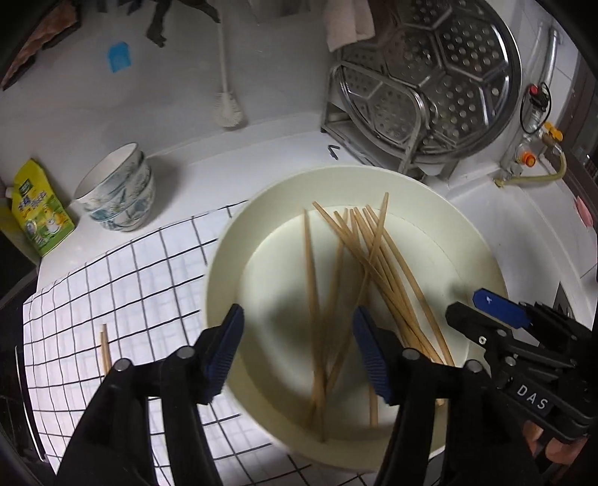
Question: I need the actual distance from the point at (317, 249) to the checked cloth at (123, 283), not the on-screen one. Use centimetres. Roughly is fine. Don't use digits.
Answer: Twenty-five centimetres

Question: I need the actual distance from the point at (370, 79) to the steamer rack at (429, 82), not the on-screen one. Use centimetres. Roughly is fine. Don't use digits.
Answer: Eleven centimetres

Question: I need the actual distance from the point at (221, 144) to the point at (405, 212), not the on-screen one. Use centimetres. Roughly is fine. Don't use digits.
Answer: Thirty-three centimetres

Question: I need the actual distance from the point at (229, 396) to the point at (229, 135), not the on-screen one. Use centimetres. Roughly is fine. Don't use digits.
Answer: Thirty-nine centimetres

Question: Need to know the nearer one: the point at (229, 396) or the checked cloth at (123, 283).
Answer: The point at (229, 396)

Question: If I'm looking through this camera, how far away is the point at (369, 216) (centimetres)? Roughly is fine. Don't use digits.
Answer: Twenty-seven centimetres

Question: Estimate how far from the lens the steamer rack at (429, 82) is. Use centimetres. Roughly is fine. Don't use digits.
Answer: Twenty centimetres

